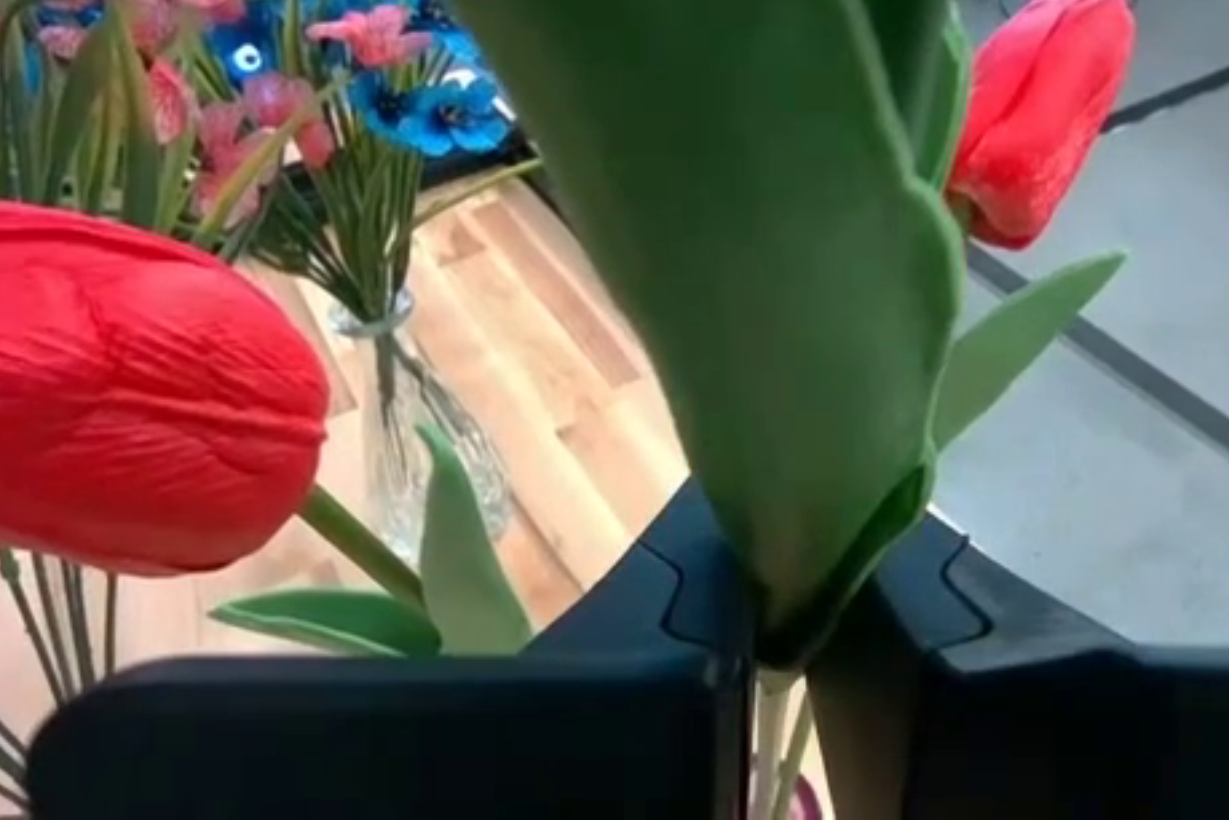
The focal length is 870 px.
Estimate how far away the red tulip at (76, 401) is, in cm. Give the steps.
True span ≈ 3.3 cm
Endpoints: (46, 549), (113, 224)
Apparent span = √((113 - 46)² + (549 - 224)²) = 332 px
Distance = focal length · true span / apparent span = 870 · 3.3 / 332 = 8.6 cm
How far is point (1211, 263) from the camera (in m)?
1.896
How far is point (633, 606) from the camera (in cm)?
6.3
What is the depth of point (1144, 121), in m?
2.348
